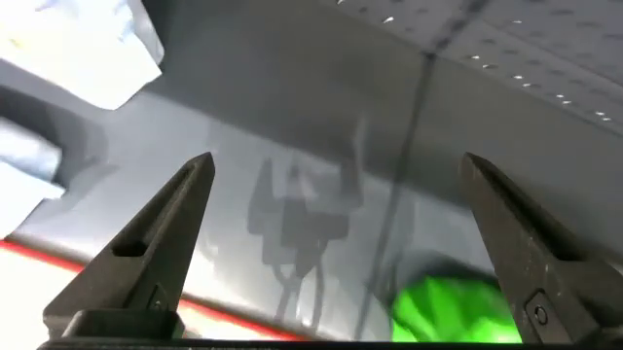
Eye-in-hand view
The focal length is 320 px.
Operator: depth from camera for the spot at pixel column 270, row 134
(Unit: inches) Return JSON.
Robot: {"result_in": 11.1}
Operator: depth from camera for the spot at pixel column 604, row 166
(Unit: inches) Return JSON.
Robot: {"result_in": 13.3}
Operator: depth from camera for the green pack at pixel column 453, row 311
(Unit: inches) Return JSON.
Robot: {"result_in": 7.6}
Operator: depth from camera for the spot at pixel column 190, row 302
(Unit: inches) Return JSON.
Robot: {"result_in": 9.3}
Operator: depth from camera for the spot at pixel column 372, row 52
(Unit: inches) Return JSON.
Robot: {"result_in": 12.8}
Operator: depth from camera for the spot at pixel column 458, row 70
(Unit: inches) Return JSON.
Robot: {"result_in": 13.1}
